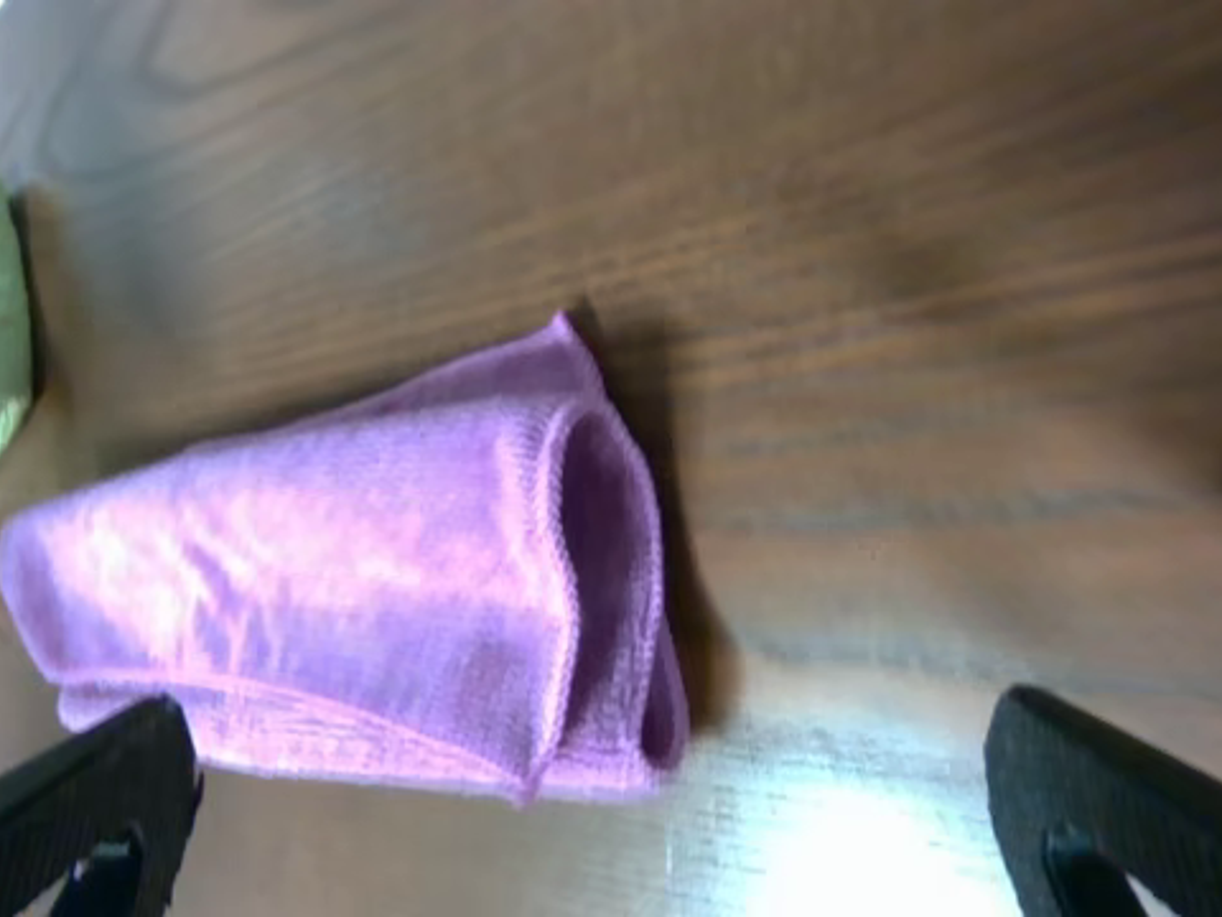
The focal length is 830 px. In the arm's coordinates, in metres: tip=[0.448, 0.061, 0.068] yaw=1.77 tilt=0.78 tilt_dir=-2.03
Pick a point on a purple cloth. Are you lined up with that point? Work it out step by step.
Purple cloth: pixel (370, 574)
Where the gripper would land if it went straight down: (838, 643)
Error right in the picture: about -0.116 m
Error up in the picture: about 0.006 m
Picture right, in the arm's axes = (cos(yaw), sin(yaw)) = (cos(1.77), sin(1.77)) = (-0.198, 0.980)
Picture up, in the arm's axes = (-sin(yaw), cos(yaw)) = (-0.980, -0.198)
Move = error right * picture right + error up * picture up = -0.116 * (-0.198, 0.980) + 0.006 * (-0.980, -0.198) = (0.017, -0.115) m
New position = tip + move = (0.448, 0.061) + (0.017, -0.115) = (0.465, -0.054) m
Length of the move = sqrt(0.017^2 + (-0.115)^2) = 0.116 m
Lined up (within 0.02 m)? 0.116 >= 0.02, so no
